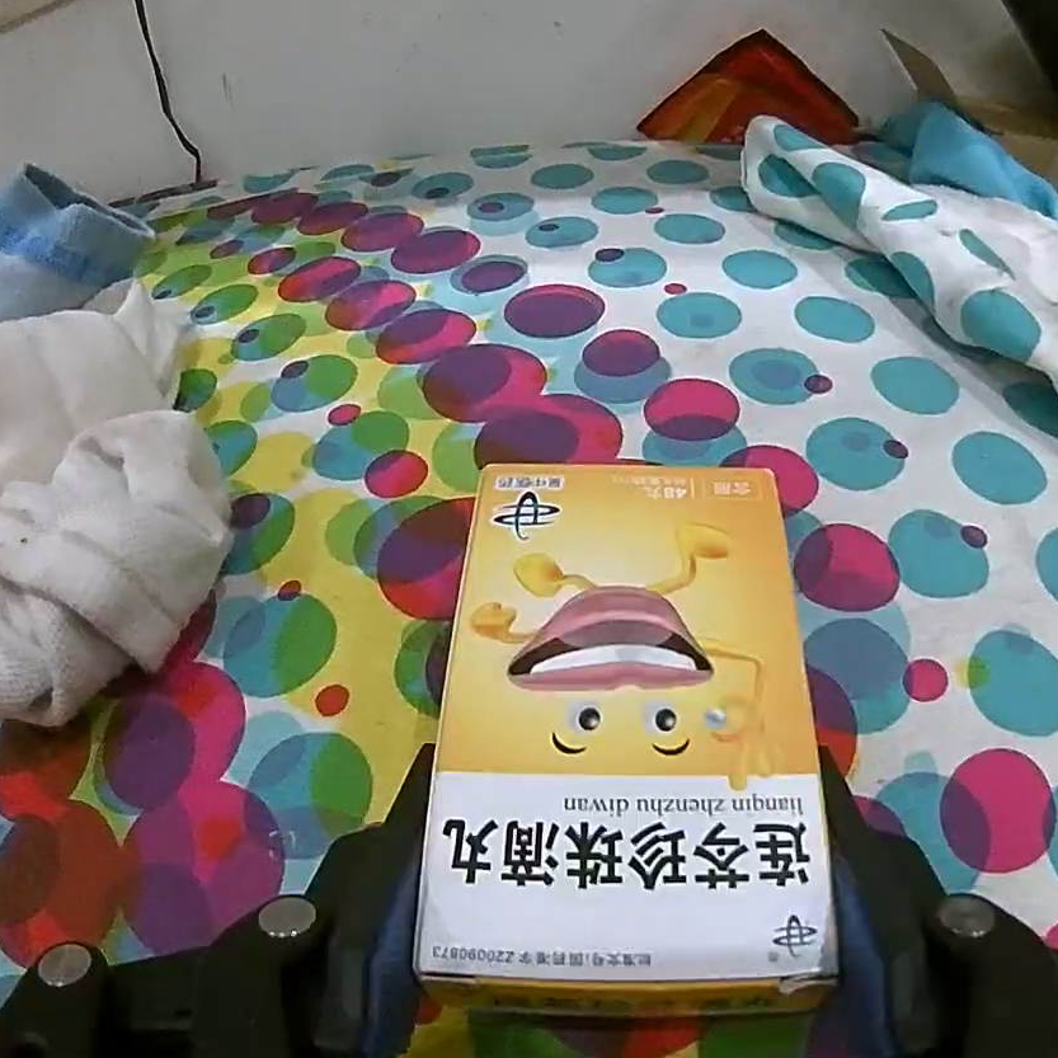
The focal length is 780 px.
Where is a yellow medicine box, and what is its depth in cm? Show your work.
Position in the image: (633, 711)
Opposite edges: (436, 736), (817, 744)
Apparent size = √((817 − 436)² + (744 − 736)²) = 381 px
True size ≈ 5.1 cm
Depth = focal length × true size ÷ apparent size = 780 × 5.1 ÷ 381 = 10.4 cm
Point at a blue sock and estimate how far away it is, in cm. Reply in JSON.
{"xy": [42, 241], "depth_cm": 15.1}
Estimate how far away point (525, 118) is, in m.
0.298
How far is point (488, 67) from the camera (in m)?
0.279
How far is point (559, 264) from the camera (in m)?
0.235
